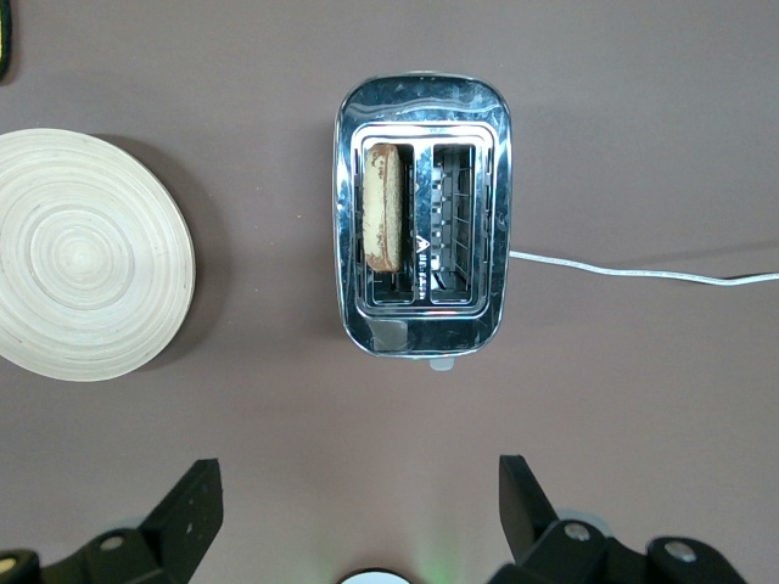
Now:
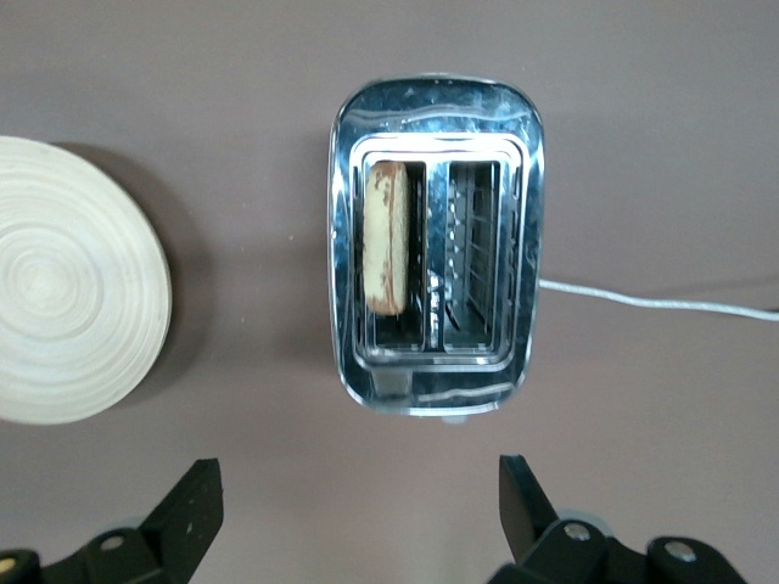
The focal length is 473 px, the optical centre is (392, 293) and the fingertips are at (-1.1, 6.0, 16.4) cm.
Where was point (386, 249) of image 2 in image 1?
[381, 214]
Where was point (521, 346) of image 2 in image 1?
[496, 298]
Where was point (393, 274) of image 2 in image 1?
[387, 235]
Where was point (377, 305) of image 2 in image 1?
[375, 260]
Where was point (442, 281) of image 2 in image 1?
[429, 245]
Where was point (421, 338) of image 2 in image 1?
[412, 295]
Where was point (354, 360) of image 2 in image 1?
[356, 311]
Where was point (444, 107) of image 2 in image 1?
[428, 100]
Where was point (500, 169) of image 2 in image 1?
[476, 151]
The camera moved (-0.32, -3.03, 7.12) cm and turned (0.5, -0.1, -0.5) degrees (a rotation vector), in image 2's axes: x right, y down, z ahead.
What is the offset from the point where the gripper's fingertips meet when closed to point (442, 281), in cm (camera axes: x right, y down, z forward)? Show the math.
Match in image 1: (429, 245)
Lens distortion: small
With the camera's turn undone = (429, 245) rotated by (-0.5, 0.1, 0.5) degrees = (430, 249)
Parallax in y = 249 − 281 = -32 px
Pixels from centre = 249 − 293 = -44 px
Depth = (focal length × move down − pixels from centre × move ahead) ÷ parallax = (473 × (-3.03) − (-44) × 7.12) ÷ (-32) = (-1433.19 − (-313.28)) ÷ (-32) = -1119.91 ÷ (-32) = 35.0 cm
Right of the camera = (x − centre x) × depth ÷ focal length = (442 − 392) × 35.0 ÷ 473 = 3.7 cm
Down from the camera = (y − centre y) × depth ÷ focal length = (281 − 293) × 35.0 ÷ 473 = -0.9 cm
From the fingertips = (right, down, depth) − fingertips = (3.7, -0.9, 35.0) − (-1.1, 6.0, 16.4) = (4.8, -6.9, 18.6) cm
Is that point where the fingertips would close? no
